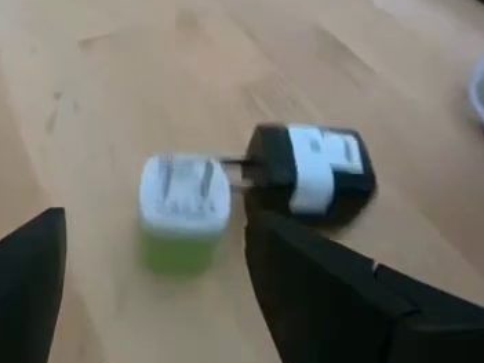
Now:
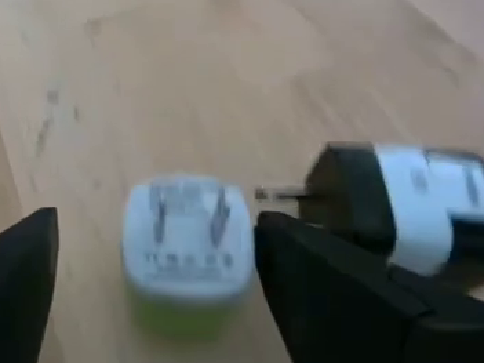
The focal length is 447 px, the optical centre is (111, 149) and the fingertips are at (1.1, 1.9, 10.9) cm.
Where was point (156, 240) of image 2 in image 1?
[163, 195]
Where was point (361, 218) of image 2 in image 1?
[276, 172]
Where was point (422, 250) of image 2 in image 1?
[314, 191]
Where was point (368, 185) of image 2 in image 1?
[282, 151]
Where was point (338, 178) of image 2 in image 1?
[262, 148]
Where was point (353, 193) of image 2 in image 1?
[272, 157]
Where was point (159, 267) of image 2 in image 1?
[165, 211]
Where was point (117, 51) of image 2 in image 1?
[106, 63]
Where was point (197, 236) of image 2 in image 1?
[192, 192]
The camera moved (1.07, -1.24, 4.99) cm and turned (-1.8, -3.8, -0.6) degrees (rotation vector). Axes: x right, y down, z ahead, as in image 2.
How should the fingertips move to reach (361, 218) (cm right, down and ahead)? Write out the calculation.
Same point in image 1: (276, 172)
Lens distortion: small
With the camera's turn undone = (276, 172) rotated by (1.8, 3.8, 0.6) degrees = (310, 160)
Parallax in y = 160 − 218 = -58 px
Pixels from centre = 160 − 149 = 11 px
Depth = (focal length × move down − pixels from centre × move ahead) ÷ parallax = (447 × (-1.24) − 11 × 4.99) ÷ (-58) = (-554.28 − 54.89) ÷ (-58) = -609.17 ÷ (-58) = 10.5 cm
Right of the camera = (x − centre x) × depth ÷ focal length = (361 − 111) × 10.5 ÷ 447 = 5.9 cm
Down from the camera = (y − centre y) × depth ÷ focal length = (218 − 149) × 10.5 ÷ 447 = 1.6 cm
Offset = (right, down, depth) − fingertips = (5.9, 1.6, 10.5) − (1.1, 1.9, 10.9) = (4.8, -0.3, -0.4) cm
If I closed now, would that point be between the fingertips? maybe
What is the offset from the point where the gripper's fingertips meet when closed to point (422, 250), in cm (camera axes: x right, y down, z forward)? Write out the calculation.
Same point in image 1: (314, 191)
Lens distortion: small
With the camera's turn undone = (314, 191) rotated by (1.8, 3.8, 0.6) degrees = (350, 180)
Parallax in x = 350 − 422 = -72 px
Pixels from centre = 350 − 111 = 239 px
Depth = (focal length × move right − pixels from centre × move ahead) ÷ parallax = (447 × 1.07 − 239 × 4.99) ÷ (-72) = (478.29 − 1192.61) ÷ (-72) = -714.32 ÷ (-72) = 9.9 cm
Right of the camera = (x − centre x) × depth ÷ focal length = (422 − 111) × 9.9 ÷ 447 = 6.9 cm
Down from the camera = (y − centre y) × depth ÷ focal length = (250 − 149) × 9.9 ÷ 447 = 2.2 cm
Offset = (right, down, depth) − fingertips = (6.9, 2.2, 9.9) − (1.1, 1.9, 10.9) = (5.8, 0.3, -1.0) cm
If I closed now, would that point be between the fingertips? no
